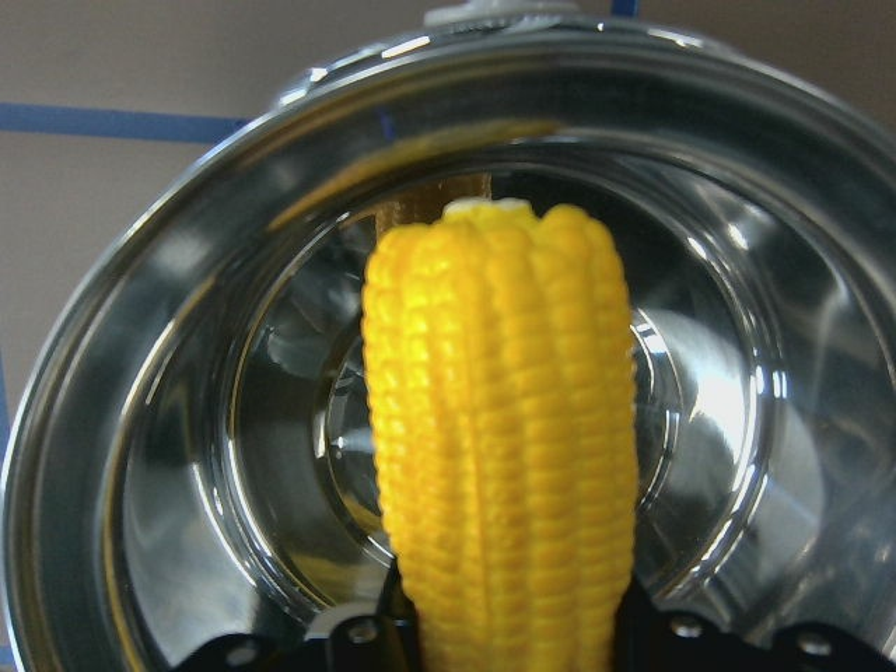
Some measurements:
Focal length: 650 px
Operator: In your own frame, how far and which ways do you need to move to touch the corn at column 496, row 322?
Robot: Left: 0.2 in, then up: 2.6 in, then back: 1.5 in.
